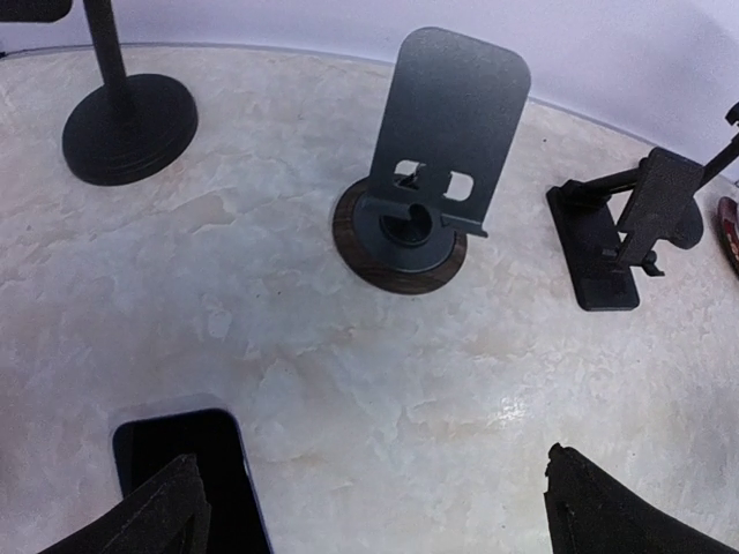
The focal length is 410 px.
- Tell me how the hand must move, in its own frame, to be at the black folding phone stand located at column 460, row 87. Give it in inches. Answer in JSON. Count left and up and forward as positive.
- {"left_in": -1.7, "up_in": 3.6, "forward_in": 5.5}
